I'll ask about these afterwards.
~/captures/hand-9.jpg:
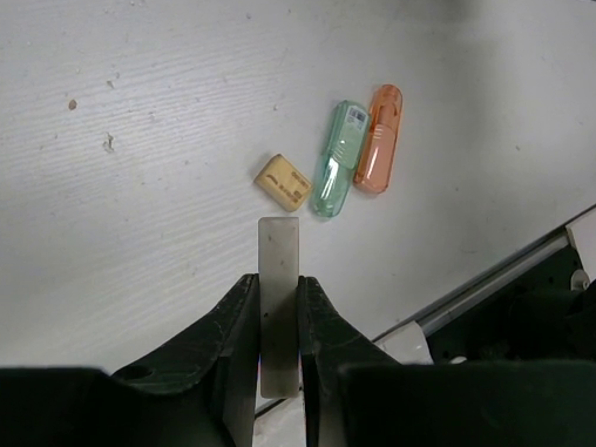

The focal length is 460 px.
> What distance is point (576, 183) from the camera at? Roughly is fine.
45 cm
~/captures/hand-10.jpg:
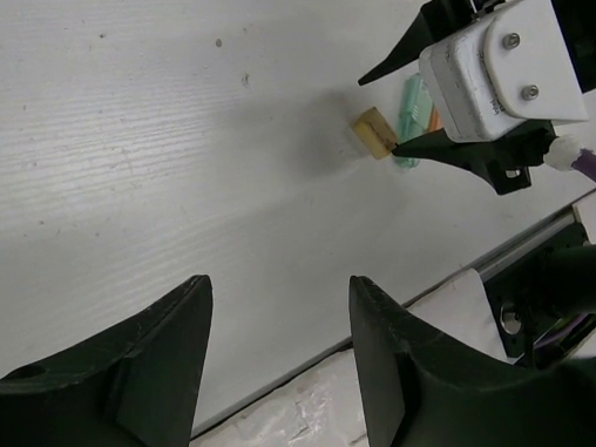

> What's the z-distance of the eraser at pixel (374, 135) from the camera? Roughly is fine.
34 cm
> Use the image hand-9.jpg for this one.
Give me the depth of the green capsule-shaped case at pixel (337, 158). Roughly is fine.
32 cm
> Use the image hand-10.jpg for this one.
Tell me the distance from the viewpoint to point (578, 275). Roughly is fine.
40 cm
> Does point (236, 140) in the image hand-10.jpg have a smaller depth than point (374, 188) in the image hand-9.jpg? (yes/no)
yes
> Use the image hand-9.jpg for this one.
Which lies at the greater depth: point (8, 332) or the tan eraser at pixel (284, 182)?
the tan eraser at pixel (284, 182)
